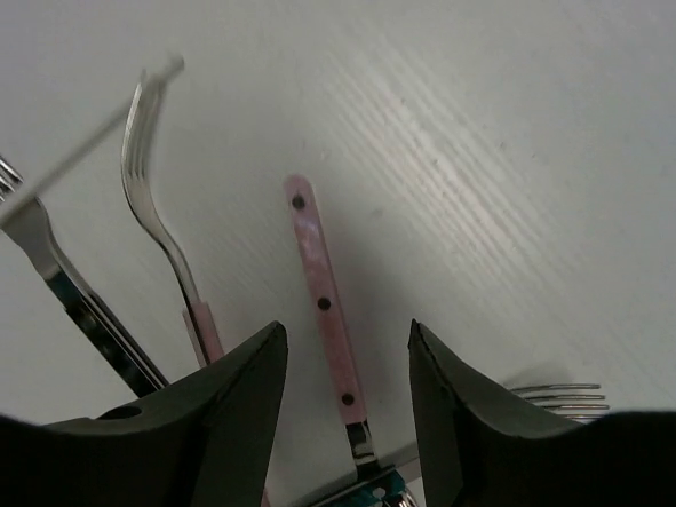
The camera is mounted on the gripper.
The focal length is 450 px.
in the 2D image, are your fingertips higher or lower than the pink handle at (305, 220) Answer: Lower
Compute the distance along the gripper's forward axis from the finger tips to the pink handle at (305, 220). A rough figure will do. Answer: Approx. 7 cm
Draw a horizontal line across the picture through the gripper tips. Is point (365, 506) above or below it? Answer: Below
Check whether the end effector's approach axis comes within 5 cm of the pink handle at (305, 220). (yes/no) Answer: Yes
